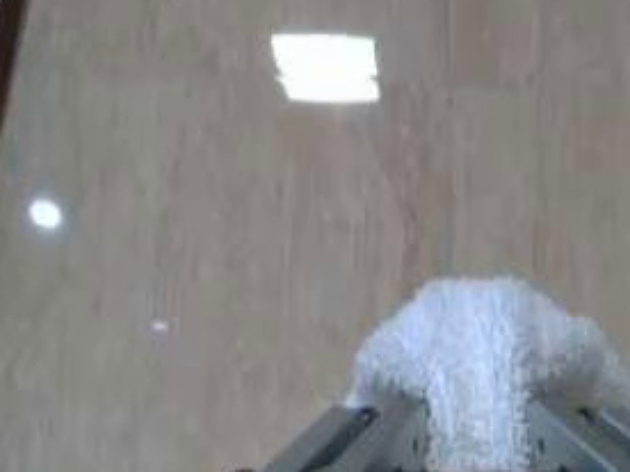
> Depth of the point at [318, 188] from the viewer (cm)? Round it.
The camera is 37cm from the point at [318, 188].
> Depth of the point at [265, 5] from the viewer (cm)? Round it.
The camera is 40cm from the point at [265, 5].
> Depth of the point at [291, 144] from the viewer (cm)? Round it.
The camera is 37cm from the point at [291, 144].
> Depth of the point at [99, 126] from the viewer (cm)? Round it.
The camera is 39cm from the point at [99, 126].
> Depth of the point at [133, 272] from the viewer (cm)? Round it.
The camera is 37cm from the point at [133, 272].
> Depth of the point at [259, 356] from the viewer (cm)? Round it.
The camera is 35cm from the point at [259, 356].
